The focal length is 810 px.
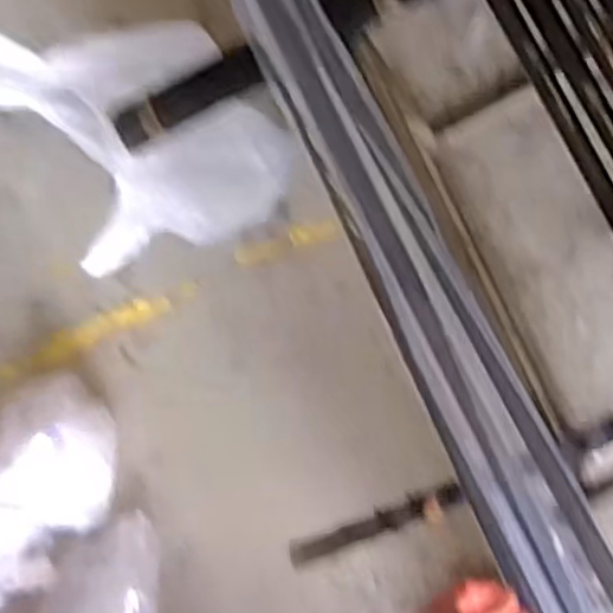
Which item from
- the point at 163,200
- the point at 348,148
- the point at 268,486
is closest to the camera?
the point at 348,148

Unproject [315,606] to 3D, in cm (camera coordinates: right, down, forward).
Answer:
(1.7, 45.1, 121.5)

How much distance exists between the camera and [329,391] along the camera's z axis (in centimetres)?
123.5

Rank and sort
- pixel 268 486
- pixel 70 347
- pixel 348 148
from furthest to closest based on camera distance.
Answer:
pixel 70 347
pixel 268 486
pixel 348 148

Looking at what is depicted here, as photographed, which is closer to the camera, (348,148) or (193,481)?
(348,148)

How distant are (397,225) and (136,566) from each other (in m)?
0.844

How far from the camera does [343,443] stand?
1.223m

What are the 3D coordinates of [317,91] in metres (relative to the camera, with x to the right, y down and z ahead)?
(0.014, -0.186, 0.731)

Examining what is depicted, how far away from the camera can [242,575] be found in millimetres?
1274

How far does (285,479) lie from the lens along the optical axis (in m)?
1.265

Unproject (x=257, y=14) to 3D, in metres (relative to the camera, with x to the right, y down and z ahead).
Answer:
(-0.037, -0.253, 0.747)

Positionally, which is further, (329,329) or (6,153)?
(6,153)

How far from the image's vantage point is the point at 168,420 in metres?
1.356

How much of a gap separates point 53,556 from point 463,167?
2.944ft

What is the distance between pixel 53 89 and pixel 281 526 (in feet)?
2.237

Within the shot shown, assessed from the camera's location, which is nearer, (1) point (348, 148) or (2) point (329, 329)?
(1) point (348, 148)

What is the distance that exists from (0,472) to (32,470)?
4.1 centimetres

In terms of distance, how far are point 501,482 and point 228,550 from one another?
0.736m

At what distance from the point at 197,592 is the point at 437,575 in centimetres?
38.6

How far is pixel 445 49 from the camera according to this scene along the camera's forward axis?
125.3cm

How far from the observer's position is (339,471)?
1224 millimetres

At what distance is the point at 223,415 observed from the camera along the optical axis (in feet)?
4.324

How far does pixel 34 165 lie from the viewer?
1483 mm
